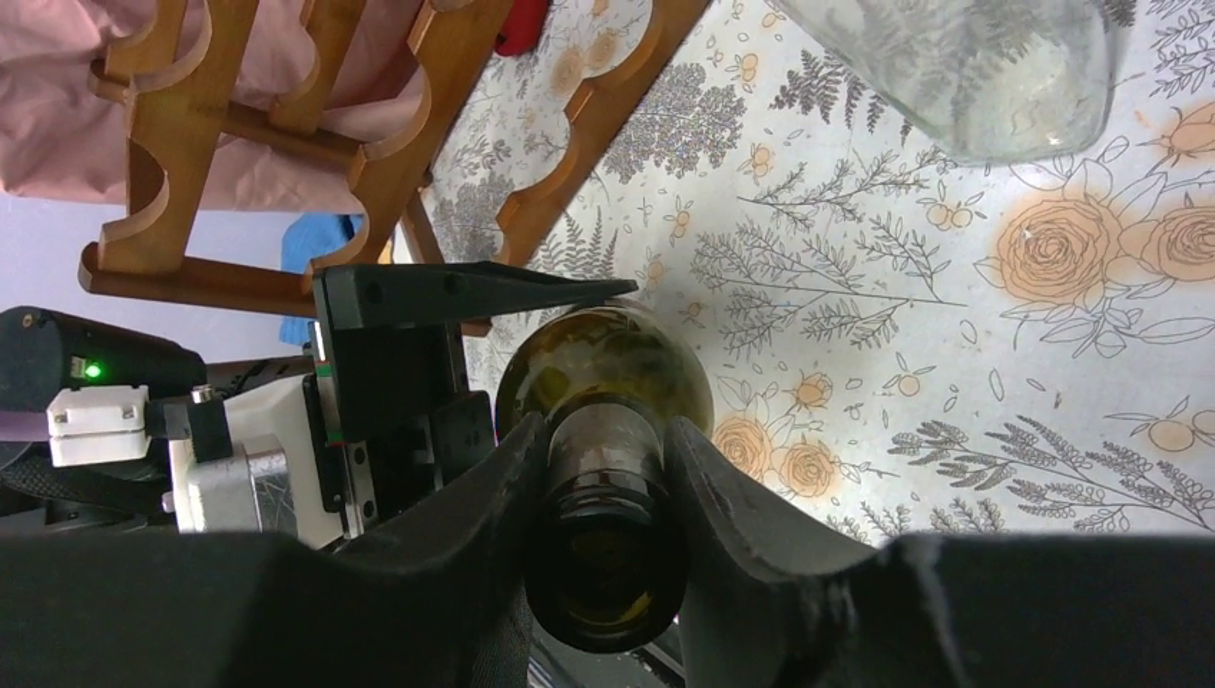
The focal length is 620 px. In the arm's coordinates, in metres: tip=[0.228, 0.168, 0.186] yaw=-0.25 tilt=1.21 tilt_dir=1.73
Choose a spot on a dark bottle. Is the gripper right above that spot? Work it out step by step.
Dark bottle: at (601, 371)
Where the gripper would land: (610, 427)
Error right in the image ~ -0.028 m
Error up in the image ~ 0.018 m
Image right, in the arm's axes = (cos(yaw), sin(yaw)) = (cos(-0.25), sin(-0.25)) = (0.969, -0.247)
Image up, in the arm's axes = (-sin(yaw), cos(yaw)) = (0.247, 0.969)
Move = error right * image right + error up * image up = -0.028 * (0.969, -0.247) + 0.018 * (0.247, 0.969) = (-0.023, 0.024) m
New position = tip + move = (0.228, 0.168) + (-0.023, 0.024) = (0.205, 0.192) m
Distance to move = sqrt((-0.023)**2 + 0.024**2) = 0.033 m
Lined up (within 0.02 m)? 0.033 >= 0.02, so no
